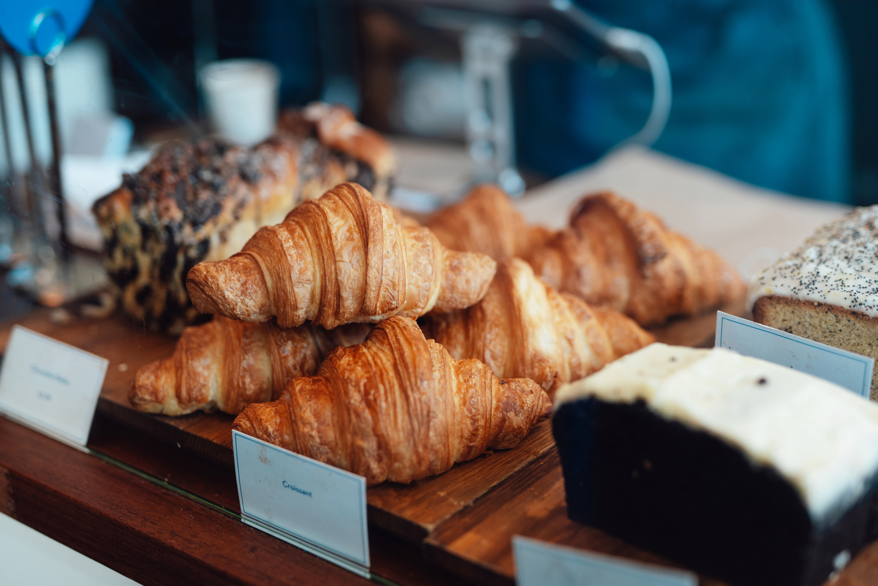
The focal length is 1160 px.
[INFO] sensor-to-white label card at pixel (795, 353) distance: 52 centimeters
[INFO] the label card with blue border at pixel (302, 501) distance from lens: 50 centimeters
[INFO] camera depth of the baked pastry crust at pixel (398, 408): 50 centimeters
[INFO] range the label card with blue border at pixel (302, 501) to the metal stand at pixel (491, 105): 61 centimeters
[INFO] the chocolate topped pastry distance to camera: 63 centimeters
